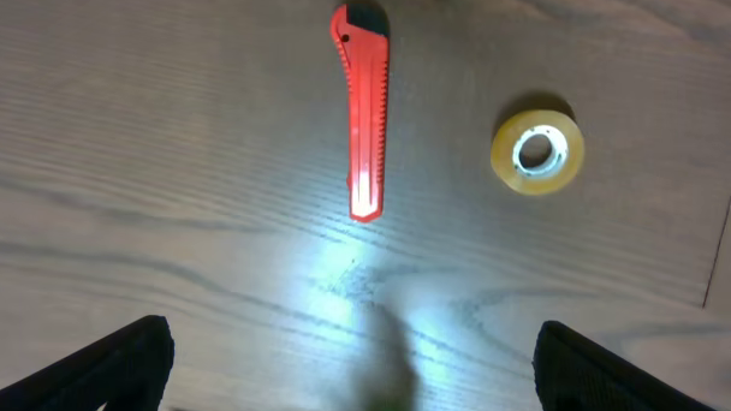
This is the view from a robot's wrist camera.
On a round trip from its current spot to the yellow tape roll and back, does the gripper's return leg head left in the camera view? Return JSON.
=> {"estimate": "yes"}
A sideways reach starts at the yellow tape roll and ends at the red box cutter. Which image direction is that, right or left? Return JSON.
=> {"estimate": "left"}
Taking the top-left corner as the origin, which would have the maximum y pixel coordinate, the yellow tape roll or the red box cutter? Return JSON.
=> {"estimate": "the yellow tape roll"}
